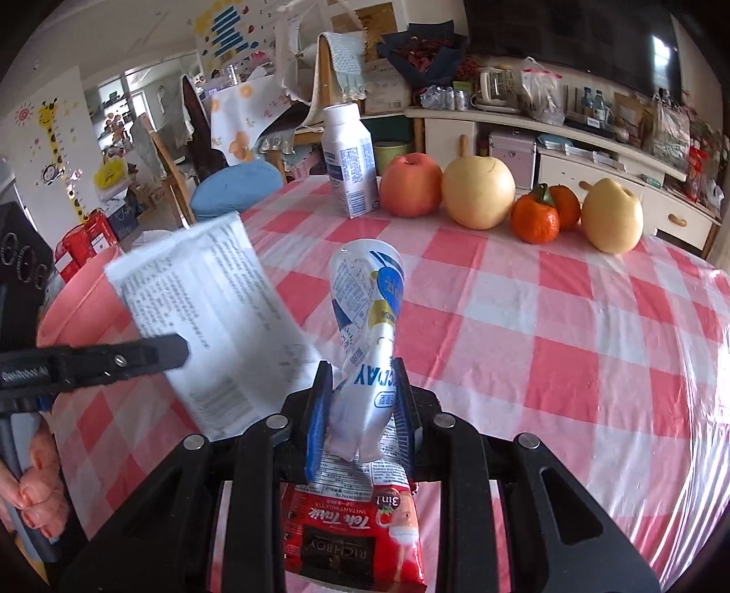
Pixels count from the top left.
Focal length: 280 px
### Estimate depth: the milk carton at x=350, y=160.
27.8 cm

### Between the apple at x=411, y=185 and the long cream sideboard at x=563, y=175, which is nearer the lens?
The apple

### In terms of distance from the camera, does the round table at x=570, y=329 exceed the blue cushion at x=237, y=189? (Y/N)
N

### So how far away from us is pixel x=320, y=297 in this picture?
23.3 cm

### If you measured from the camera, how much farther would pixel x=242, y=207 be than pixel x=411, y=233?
38.6 cm

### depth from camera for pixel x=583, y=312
17.2 cm

